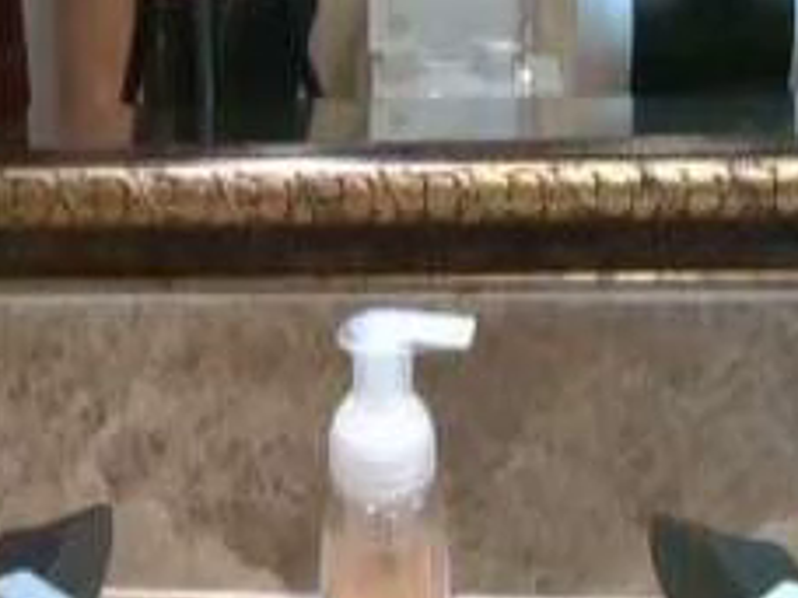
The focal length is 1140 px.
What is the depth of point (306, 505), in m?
0.56
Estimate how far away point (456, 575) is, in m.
0.56
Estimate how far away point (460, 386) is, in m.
0.54
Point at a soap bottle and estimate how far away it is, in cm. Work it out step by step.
Position in the image: (386, 557)
Endpoints: (332, 487), (437, 495)
Apparent size = √((437 - 332)² + (495 - 487)²) = 105 px
Real size ≈ 4.0 cm
Depth = focal length · real size / apparent size = 1140 · 4.0 / 105 = 43.4 cm
